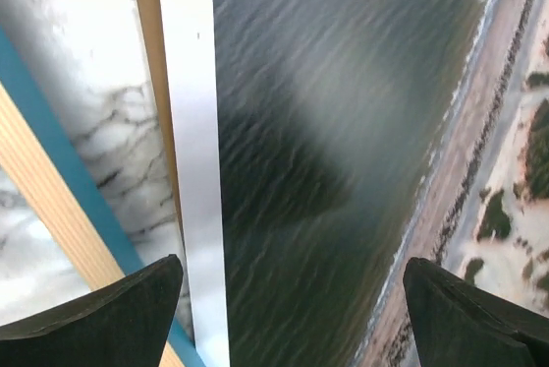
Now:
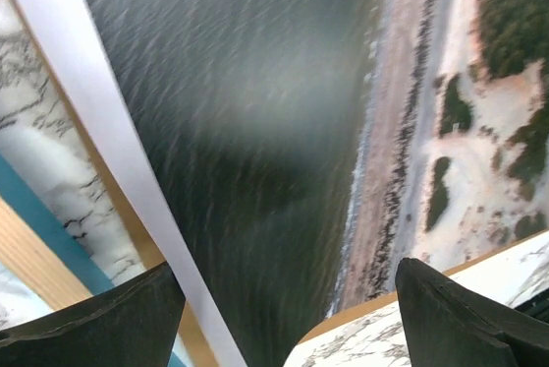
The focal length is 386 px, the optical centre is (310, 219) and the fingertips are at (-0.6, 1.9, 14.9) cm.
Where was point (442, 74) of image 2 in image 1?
[488, 187]
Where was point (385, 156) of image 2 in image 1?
[425, 248]
